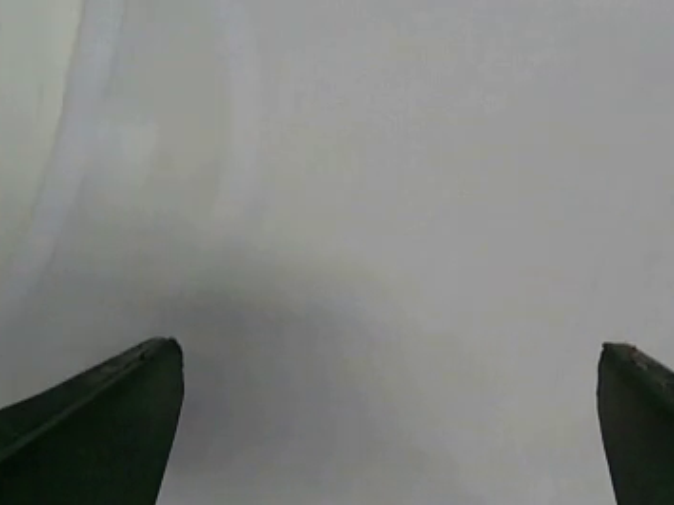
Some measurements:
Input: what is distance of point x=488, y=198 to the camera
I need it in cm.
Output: 33.2 cm
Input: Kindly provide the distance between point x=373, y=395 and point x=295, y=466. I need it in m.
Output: 0.046 m
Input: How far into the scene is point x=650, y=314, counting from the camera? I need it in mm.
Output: 349 mm
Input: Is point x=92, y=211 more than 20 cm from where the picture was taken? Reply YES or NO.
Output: YES
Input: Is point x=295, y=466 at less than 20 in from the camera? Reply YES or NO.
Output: YES
